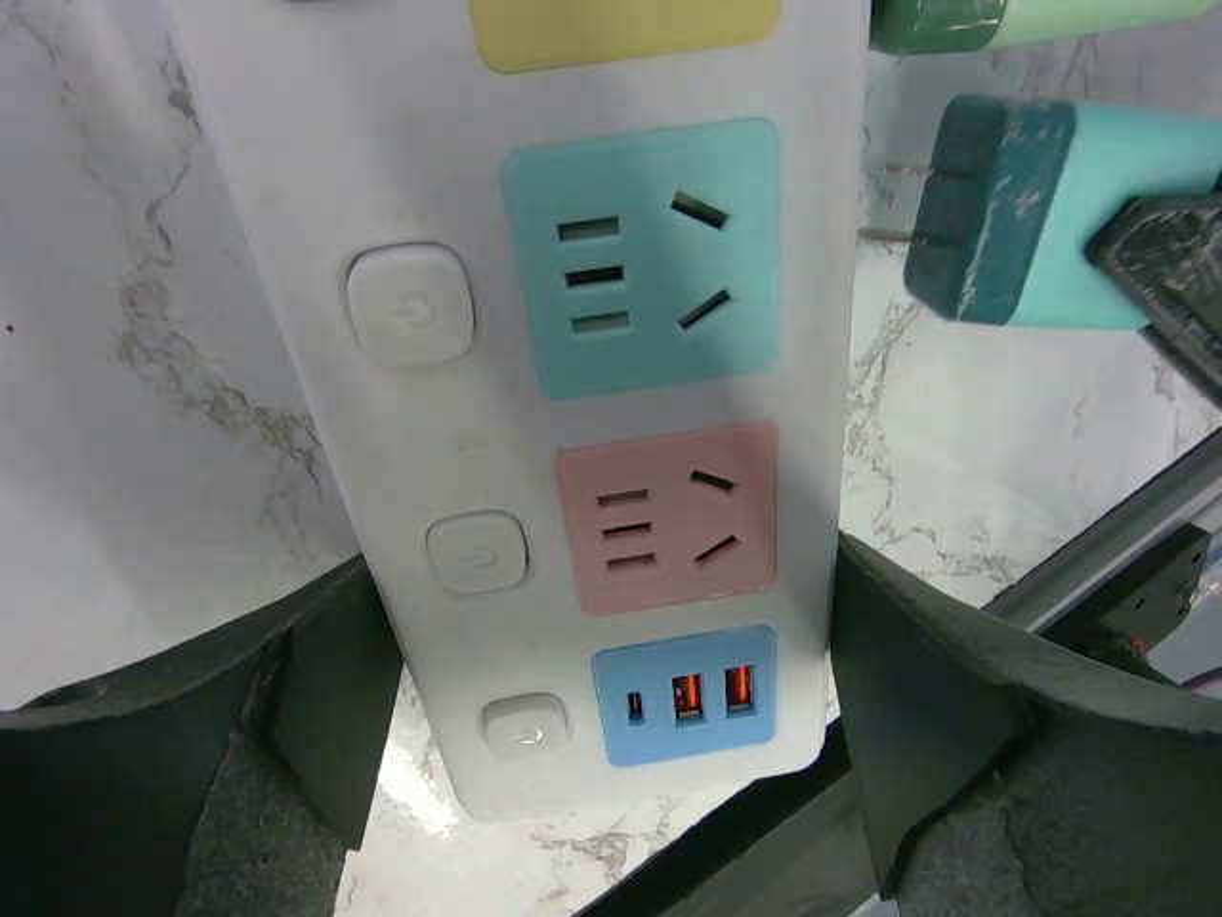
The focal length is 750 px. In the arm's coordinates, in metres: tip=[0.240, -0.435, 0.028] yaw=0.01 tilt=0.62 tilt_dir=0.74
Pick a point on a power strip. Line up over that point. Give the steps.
Power strip: pixel (558, 281)
Spot straight below the gripper: (613, 555)
Error right in the picture ~ -0.018 m
Error up in the picture ~ 0.062 m
Picture right, in the arm's axes = (cos(yaw), sin(yaw)) = (cos(0.01), sin(0.01)) = (1.000, 0.010)
Picture up, in the arm's axes = (-sin(yaw), cos(yaw)) = (-0.010, 1.000)
Move = error right * picture right + error up * picture up = -0.018 * (1.000, 0.010) + 0.062 * (-0.010, 1.000) = (-0.019, 0.062) m
Goal = tip + move = (0.240, -0.435) + (-0.019, 0.062) = (0.221, -0.373) m
Distance to move = sqrt((-0.019)**2 + 0.062**2) = 0.065 m
Lined up already (within 0.02 m)? 0.065 >= 0.02, so no
